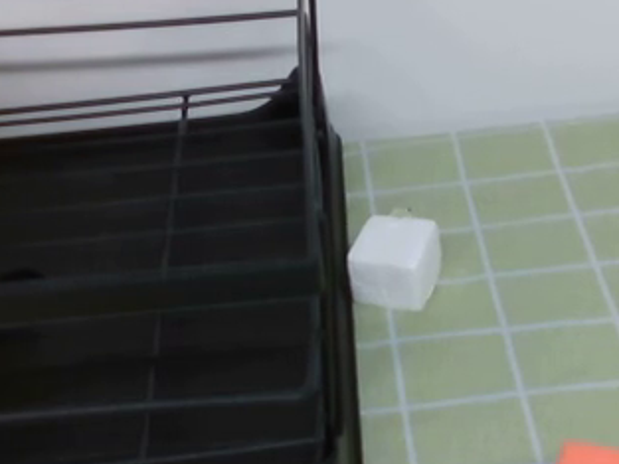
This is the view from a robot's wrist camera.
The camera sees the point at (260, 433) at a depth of 45.8 cm.
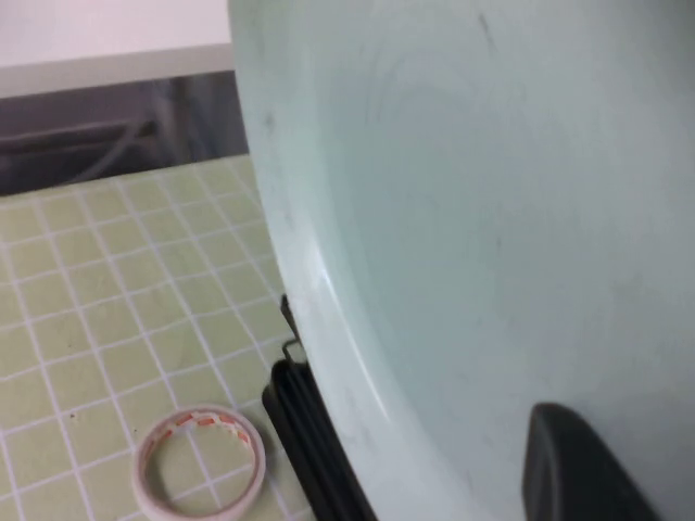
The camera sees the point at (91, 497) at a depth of 45.8 cm.
